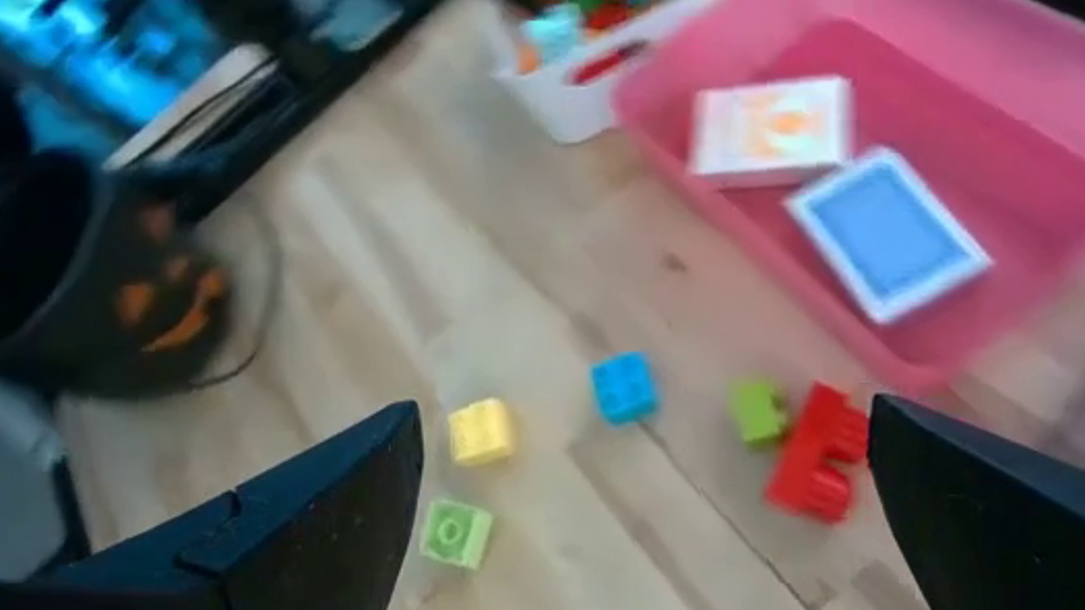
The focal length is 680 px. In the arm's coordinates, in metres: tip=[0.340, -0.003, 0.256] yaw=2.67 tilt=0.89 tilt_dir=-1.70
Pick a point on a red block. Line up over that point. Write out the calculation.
Red block: at (819, 458)
Spot straight below the gripper: (827, 580)
Offset right in the image: about 0.007 m
Offset up in the image: about 0.053 m
Image right, in the arm's axes = (cos(yaw), sin(yaw)) = (cos(2.67), sin(2.67)) = (-0.891, 0.454)
Image up, in the arm's axes = (-sin(yaw), cos(yaw)) = (-0.454, -0.891)
Move = offset right * image right + offset up * image up = 0.007 * (-0.891, 0.454) + 0.053 * (-0.454, -0.891) = (-0.030, -0.044) m
Goal = tip + move = (0.340, -0.003) + (-0.030, -0.044) = (0.310, -0.047) m
Length of the move = sqrt((-0.030)^2 + (-0.044)^2) = 0.053 m
Lined up already (within 0.02 m)? 0.053 >= 0.02, so no
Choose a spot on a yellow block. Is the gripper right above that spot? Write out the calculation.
Yellow block: at (480, 431)
Spot straight below the gripper: (827, 580)
Offset right in the image: about -0.185 m
Offset up in the image: about 0.088 m
Image right, in the arm's axes = (cos(yaw), sin(yaw)) = (cos(2.67), sin(2.67)) = (-0.891, 0.454)
Image up, in the arm's axes = (-sin(yaw), cos(yaw)) = (-0.454, -0.891)
Move = offset right * image right + offset up * image up = -0.185 * (-0.891, 0.454) + 0.088 * (-0.454, -0.891) = (0.125, -0.162) m
Goal = tip + move = (0.340, -0.003) + (0.125, -0.162) = (0.465, -0.165) m
Length of the move = sqrt(0.125^2 + (-0.162)^2) = 0.205 m
Lined up (within 0.02 m)? 0.205 >= 0.02, so no
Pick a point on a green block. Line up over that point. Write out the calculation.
Green block: at (453, 534)
Spot straight below the gripper: (827, 580)
Offset right in the image: about -0.200 m
Offset up in the image: about 0.029 m
Image right, in the arm's axes = (cos(yaw), sin(yaw)) = (cos(2.67), sin(2.67)) = (-0.891, 0.454)
Image up, in the arm's axes = (-sin(yaw), cos(yaw)) = (-0.454, -0.891)
Move = offset right * image right + offset up * image up = -0.200 * (-0.891, 0.454) + 0.029 * (-0.454, -0.891) = (0.165, -0.117) m
Goal = tip + move = (0.340, -0.003) + (0.165, -0.117) = (0.505, -0.120) m
Length of the move = sqrt(0.165^2 + (-0.117)^2) = 0.202 m
Lined up already (within 0.02 m)? 0.202 >= 0.02, so no
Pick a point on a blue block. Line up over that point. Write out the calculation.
Blue block: at (623, 387)
Spot straight below the gripper: (827, 580)
Offset right in the image: about -0.095 m
Offset up in the image: about 0.104 m
Image right, in the arm's axes = (cos(yaw), sin(yaw)) = (cos(2.67), sin(2.67)) = (-0.891, 0.454)
Image up, in the arm's axes = (-sin(yaw), cos(yaw)) = (-0.454, -0.891)
Move = offset right * image right + offset up * image up = -0.095 * (-0.891, 0.454) + 0.104 * (-0.454, -0.891) = (0.037, -0.136) m
Goal = tip + move = (0.340, -0.003) + (0.037, -0.136) = (0.377, -0.139) m
Length of the move = sqrt(0.037^2 + (-0.136)^2) = 0.141 m
Lined up already (within 0.02 m)? 0.141 >= 0.02, so no
